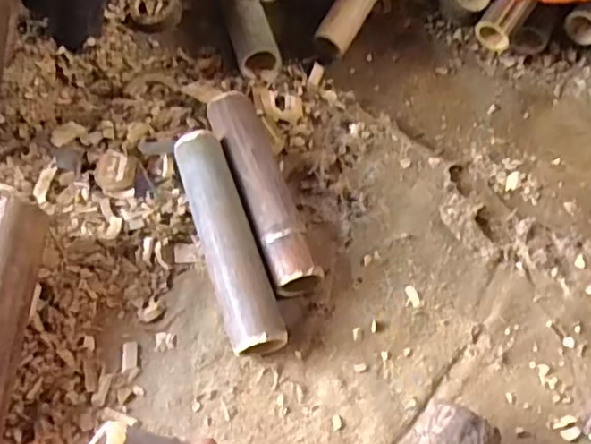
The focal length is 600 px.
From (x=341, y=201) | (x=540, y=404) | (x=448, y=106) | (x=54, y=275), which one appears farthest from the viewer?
(x=448, y=106)

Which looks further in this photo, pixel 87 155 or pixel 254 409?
pixel 87 155

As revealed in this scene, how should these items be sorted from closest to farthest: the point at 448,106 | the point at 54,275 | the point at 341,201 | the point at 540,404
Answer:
the point at 540,404 < the point at 54,275 < the point at 341,201 < the point at 448,106

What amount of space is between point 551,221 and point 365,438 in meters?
0.338

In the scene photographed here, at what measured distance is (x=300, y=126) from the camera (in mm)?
775

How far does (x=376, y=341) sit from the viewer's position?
0.626m

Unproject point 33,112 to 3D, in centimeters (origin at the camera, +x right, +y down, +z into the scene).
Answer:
(-34.3, -14.4, 79.1)

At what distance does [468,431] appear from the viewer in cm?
51.8

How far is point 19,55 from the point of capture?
2.684ft

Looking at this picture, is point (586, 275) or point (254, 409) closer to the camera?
point (254, 409)

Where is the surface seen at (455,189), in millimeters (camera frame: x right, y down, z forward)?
(193, -39, 719)

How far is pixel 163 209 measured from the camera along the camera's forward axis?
0.696 metres

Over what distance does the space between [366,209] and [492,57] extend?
1.055ft

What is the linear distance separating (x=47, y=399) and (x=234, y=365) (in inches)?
7.19

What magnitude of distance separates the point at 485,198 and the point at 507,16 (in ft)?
0.832

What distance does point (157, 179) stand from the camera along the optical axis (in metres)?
0.723

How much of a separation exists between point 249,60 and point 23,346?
0.442m

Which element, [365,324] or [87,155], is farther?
[87,155]

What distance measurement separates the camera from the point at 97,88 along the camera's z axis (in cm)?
82.7

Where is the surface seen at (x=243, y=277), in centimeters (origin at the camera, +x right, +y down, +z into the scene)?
(-5.3, 5.7, 61.2)

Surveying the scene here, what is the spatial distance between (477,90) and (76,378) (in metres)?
0.616

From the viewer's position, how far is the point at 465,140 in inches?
30.43

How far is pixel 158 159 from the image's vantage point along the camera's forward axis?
737mm
